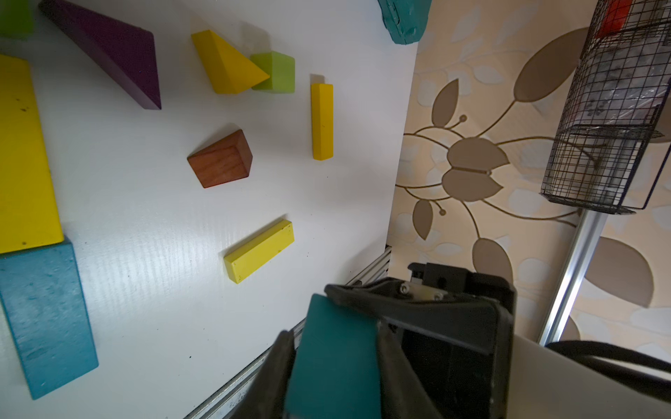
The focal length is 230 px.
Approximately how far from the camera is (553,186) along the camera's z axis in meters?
0.480

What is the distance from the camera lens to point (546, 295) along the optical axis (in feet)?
1.804

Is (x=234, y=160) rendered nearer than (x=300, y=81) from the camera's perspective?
Yes

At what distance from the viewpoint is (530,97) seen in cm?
50.6

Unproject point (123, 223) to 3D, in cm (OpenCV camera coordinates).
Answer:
(-15.3, 1.0, 16.9)

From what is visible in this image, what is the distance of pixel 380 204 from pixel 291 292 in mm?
315

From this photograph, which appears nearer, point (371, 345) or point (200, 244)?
point (371, 345)

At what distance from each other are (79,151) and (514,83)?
0.707m

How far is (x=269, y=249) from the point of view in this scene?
27.9cm

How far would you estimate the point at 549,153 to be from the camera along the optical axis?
1.650 ft

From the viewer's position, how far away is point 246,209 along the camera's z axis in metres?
0.254

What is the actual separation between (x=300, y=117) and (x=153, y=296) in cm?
22.5

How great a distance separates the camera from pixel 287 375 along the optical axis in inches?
3.14

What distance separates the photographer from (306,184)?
12.86 inches

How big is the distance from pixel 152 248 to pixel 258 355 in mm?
214

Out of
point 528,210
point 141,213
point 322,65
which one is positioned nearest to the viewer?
point 141,213

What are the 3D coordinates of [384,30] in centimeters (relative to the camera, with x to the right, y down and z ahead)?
(8.6, -28.8, 40.5)

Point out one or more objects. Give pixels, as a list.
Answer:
- teal block (336, 347)
